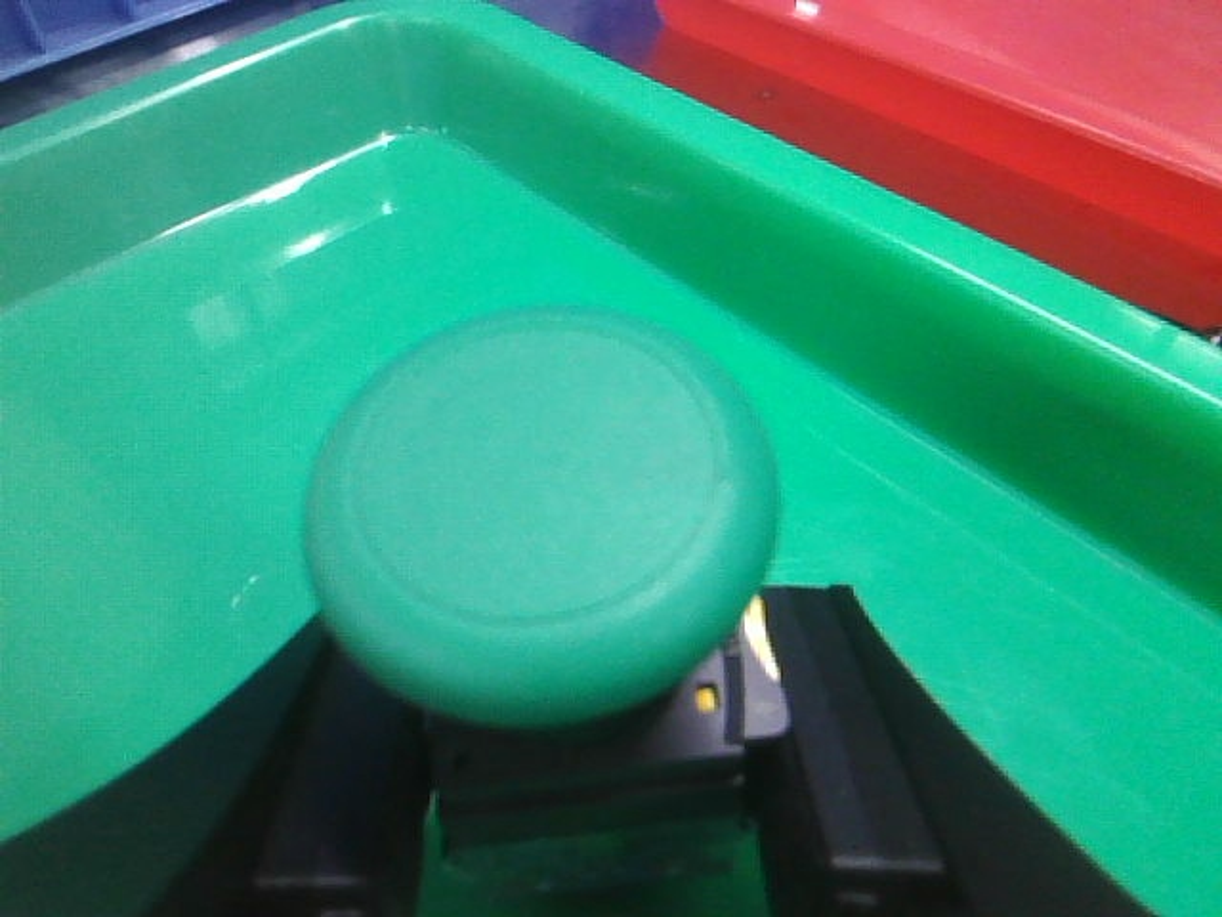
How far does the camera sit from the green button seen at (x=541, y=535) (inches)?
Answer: 2.7
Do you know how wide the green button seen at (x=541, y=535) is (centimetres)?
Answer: 3.5
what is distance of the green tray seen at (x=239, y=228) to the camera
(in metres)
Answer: 0.237
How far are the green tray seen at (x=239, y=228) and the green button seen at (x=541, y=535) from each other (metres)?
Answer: 0.195
